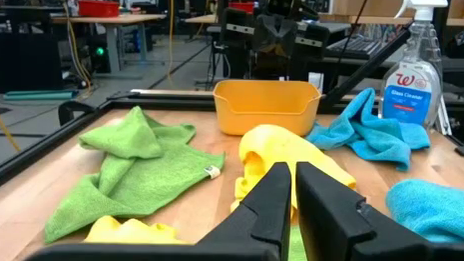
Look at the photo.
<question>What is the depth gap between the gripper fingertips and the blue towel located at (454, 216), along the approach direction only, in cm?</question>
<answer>18.3 cm</answer>
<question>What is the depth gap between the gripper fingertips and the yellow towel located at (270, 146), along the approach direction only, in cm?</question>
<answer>29.9 cm</answer>
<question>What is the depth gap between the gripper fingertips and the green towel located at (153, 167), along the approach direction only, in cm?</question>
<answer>34.4 cm</answer>
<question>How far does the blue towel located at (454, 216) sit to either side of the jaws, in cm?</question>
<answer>right 18.6 cm</answer>
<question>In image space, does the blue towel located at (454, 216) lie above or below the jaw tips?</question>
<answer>below</answer>
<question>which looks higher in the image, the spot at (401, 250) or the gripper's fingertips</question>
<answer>the gripper's fingertips</answer>
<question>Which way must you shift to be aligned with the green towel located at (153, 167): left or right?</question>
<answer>left</answer>
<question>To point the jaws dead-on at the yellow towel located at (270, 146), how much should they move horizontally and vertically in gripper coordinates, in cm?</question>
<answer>left 0.1 cm / down 11.7 cm</answer>
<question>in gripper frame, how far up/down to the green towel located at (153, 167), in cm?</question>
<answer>down 17.1 cm</answer>
